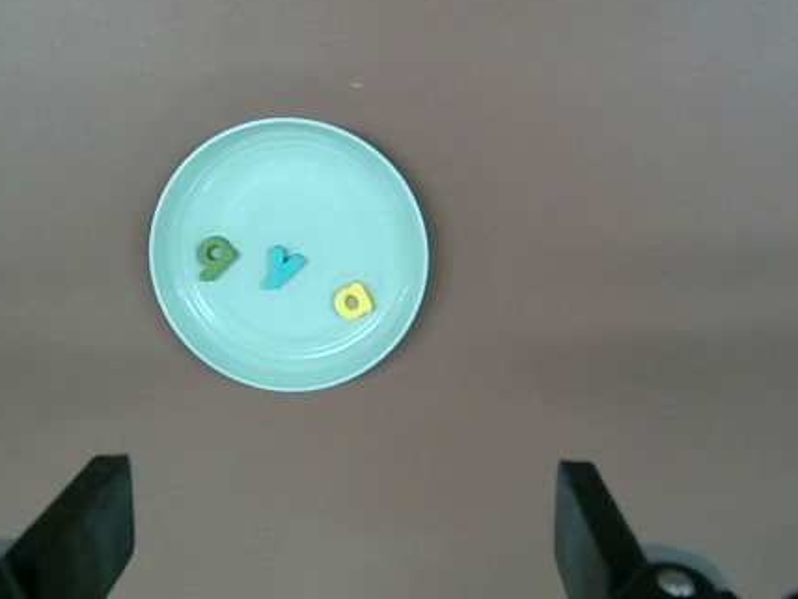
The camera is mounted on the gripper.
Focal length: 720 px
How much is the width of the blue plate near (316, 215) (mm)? 198
